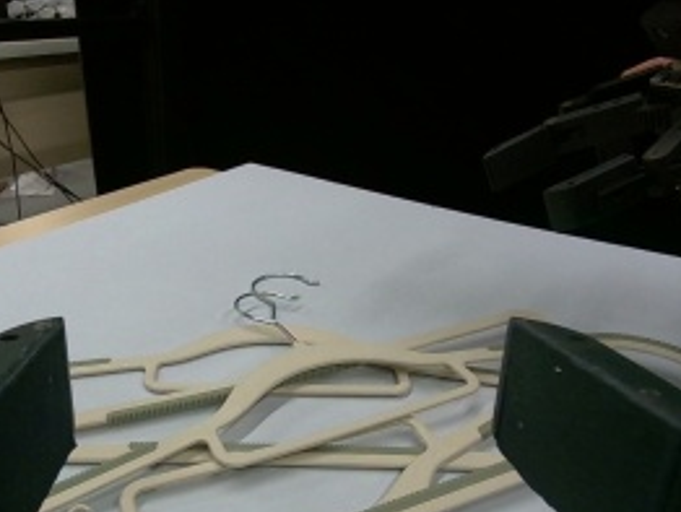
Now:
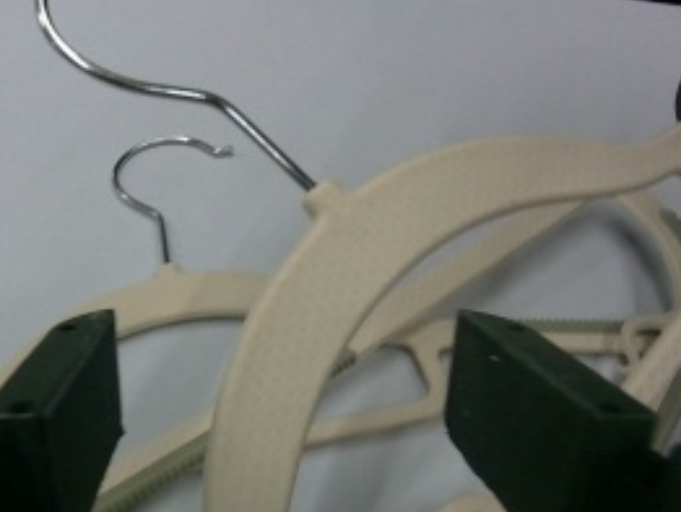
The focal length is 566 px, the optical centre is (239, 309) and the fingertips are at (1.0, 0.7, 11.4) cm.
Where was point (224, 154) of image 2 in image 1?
[314, 284]
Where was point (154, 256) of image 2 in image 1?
[268, 318]
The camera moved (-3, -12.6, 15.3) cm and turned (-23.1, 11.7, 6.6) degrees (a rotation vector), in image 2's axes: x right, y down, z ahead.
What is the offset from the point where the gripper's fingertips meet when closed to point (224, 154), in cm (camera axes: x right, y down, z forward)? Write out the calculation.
Match in image 1: (314, 284)
Lens distortion: small
With the camera's turn undone = (314, 284) rotated by (23.1, -11.7, -6.6) degrees = (180, 35)
Shift in y = 35 − 154 = -119 px
Pixels from centre = 35 − 309 = -274 px
Depth = (focal length × move down − pixels from centre × move ahead) ÷ shift = (566 × (-12.6) − (-274) × 15.3) ÷ (-119) = (-7131.6 − (-4192.2)) ÷ (-119) = -2939.4 ÷ (-119) = 24.7 cm
Right of the camera = (x − centre x) × depth ÷ focal length = (224 − 239) × 24.7 ÷ 566 = -0.7 cm
Down from the camera = (y − centre y) × depth ÷ focal length = (154 − 309) × 24.7 ÷ 566 = -6.8 cm
Offset = (right, down, depth) − fingertips = (-0.7, -6.8, 24.7) − (1.0, 0.7, 11.4) = (-1.7, -7.5, 13.3) cm
Between the fingers? no
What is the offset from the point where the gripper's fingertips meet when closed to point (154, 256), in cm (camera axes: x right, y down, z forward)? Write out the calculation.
Match in image 1: (268, 318)
Lens distortion: small
With the camera's turn undone = (268, 318) rotated by (23.1, -11.7, -6.6) degrees = (135, 80)
Shift in y = 80 − 256 = -176 px
Pixels from centre = 80 − 309 = -229 px
Depth = (focal length × move down − pixels from centre × move ahead) ÷ shift = (566 × (-12.6) − (-229) × 15.3) ÷ (-176) = (-7131.6 − (-3503.7)) ÷ (-176) = -3627.9 ÷ (-176) = 20.6 cm
Right of the camera = (x − centre x) × depth ÷ focal length = (154 − 239) × 20.6 ÷ 566 = -3.1 cm
Down from the camera = (y − centre y) × depth ÷ focal length = (256 − 309) × 20.6 ÷ 566 = -1.9 cm
Offset = (right, down, depth) − fingertips = (-3.1, -1.9, 20.6) − (1.0, 0.7, 11.4) = (-4.1, -2.6, 9.2) cm
Between the fingers? no
